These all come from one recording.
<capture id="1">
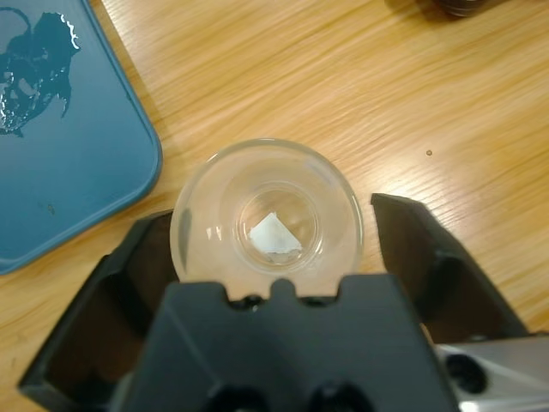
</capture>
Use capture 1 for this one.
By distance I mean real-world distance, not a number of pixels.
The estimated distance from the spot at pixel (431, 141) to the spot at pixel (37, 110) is 28.0 centimetres.
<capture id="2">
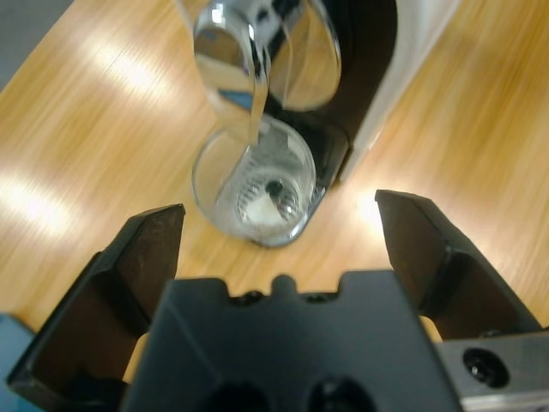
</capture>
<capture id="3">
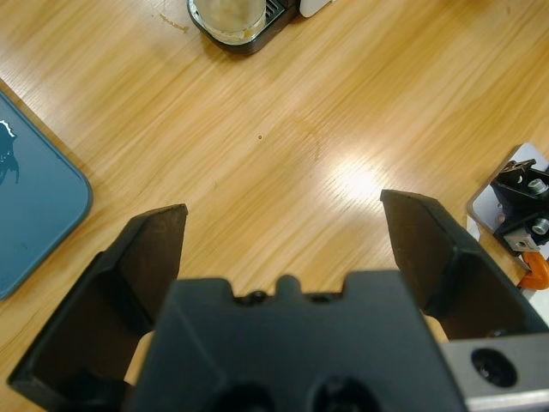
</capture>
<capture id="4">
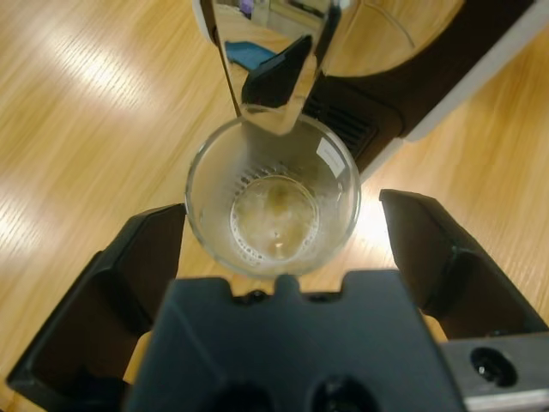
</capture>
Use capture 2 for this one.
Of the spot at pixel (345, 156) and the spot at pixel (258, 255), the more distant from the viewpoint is the spot at pixel (258, 255).
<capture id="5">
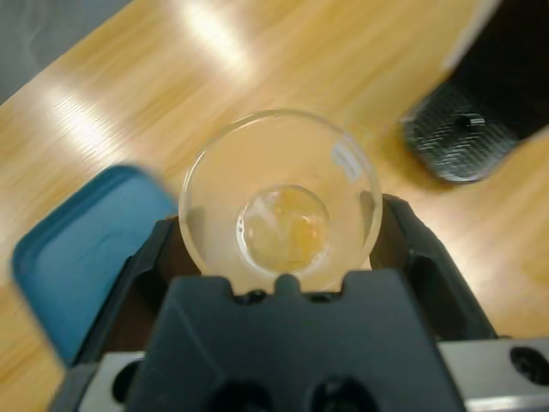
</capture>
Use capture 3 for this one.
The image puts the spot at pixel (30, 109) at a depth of 26.3 centimetres.
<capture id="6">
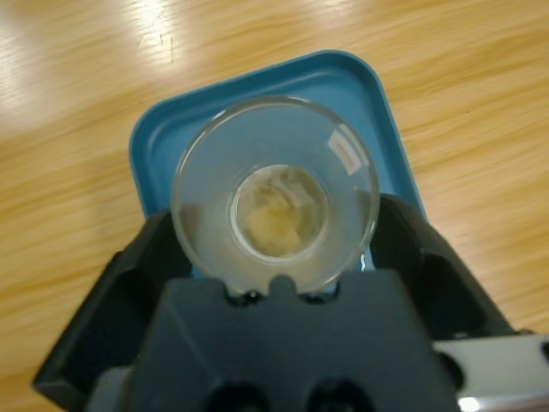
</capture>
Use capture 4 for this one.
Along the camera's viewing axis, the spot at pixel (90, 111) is 22.5 centimetres out.
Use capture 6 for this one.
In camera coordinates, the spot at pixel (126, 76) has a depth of 19.0 centimetres.
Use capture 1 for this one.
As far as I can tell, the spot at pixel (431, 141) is 17.0 centimetres from the camera.
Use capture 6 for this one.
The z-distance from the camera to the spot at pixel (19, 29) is 19.9 centimetres.
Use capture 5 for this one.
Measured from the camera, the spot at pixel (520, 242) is 22.1 centimetres away.
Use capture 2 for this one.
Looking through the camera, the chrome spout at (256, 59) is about 7.8 centimetres away.
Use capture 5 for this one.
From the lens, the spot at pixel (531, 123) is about 18.8 centimetres away.
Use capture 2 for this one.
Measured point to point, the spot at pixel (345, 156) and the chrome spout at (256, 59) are 10.1 centimetres apart.
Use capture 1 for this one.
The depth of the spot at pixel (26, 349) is 19.3 centimetres.
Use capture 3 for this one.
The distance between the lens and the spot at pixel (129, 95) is 27.0 centimetres.
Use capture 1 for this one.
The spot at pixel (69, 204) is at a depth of 18.2 centimetres.
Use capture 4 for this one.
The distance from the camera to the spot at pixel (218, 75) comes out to 23.4 centimetres.
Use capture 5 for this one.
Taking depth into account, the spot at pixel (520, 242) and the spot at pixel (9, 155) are 52.4 centimetres apart.
